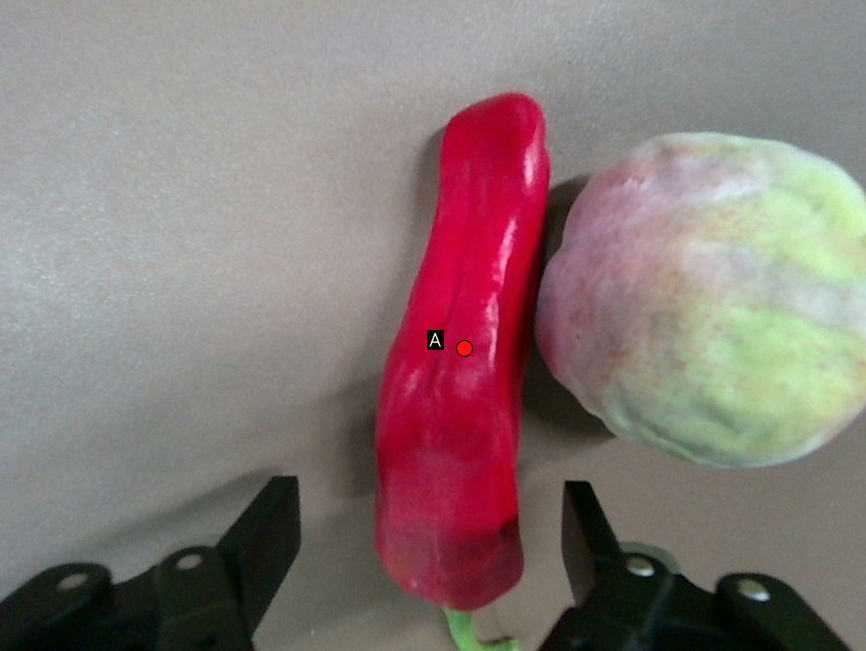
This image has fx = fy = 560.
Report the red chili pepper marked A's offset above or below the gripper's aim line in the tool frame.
up 0.06 m
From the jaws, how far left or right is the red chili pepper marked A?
right 0.01 m
